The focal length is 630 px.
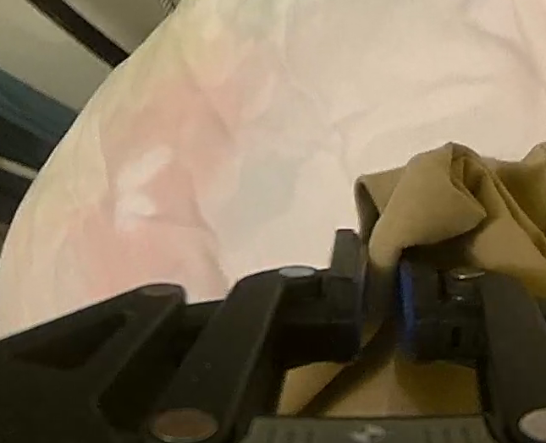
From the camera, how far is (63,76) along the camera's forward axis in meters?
1.796

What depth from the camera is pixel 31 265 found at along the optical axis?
1.810 feet

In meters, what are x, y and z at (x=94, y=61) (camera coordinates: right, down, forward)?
(-0.539, -0.452, 1.768)

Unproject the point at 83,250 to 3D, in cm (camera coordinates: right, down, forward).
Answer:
(-14.6, 2.6, 47.1)

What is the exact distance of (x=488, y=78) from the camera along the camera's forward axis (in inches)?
9.08

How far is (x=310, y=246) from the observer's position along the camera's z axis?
11.02 inches

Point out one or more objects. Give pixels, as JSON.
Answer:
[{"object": "tan garment", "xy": [496, 215]}]

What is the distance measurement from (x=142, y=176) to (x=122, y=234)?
4.4 cm

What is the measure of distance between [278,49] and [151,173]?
0.127 m

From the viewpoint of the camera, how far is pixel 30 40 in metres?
1.692

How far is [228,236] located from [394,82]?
0.124 metres

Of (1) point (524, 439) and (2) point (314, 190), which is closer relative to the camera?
(1) point (524, 439)

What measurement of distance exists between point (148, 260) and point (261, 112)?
0.382ft

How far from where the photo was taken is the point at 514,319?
8.1 cm

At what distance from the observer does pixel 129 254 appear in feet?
1.351

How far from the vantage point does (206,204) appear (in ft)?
1.222
